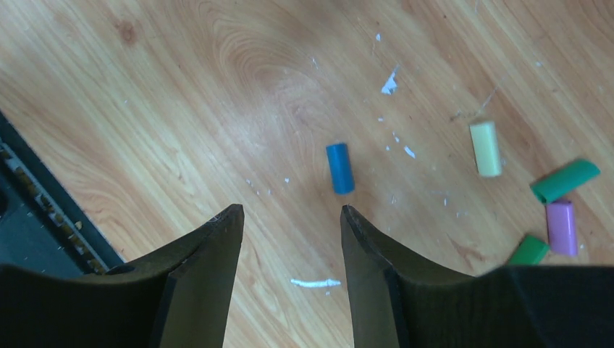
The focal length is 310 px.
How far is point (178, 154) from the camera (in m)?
0.212
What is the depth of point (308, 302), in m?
0.215
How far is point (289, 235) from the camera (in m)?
0.209
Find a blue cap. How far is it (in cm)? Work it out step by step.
Location: (339, 168)
Opposite edges: (335, 143), (345, 194)
Size in the image = sqrt((345 - 335)^2 + (194 - 143)^2) = 52 px
Physical size: about 3.1 cm
Distance = focal length * physical size / size in the image = 310 * 3.1 / 52 = 18.5 cm
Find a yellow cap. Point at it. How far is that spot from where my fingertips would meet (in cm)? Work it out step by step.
Where the fingertips would meet: pixel (291, 213), depth: about 14.9 cm
Yellow cap: pixel (486, 148), depth: about 17.4 cm
Forward = object depth - fingertip depth = 17.4 - 14.9 = 2.5 cm
Right of the fingertips: about 10.8 cm
Down from the fingertips: about -3.3 cm
Distance = sqrt(forward^2 + right^2 + down^2) = sqrt(2.5^2 + 10.8^2 + (-3.3)^2) = 11.6 cm
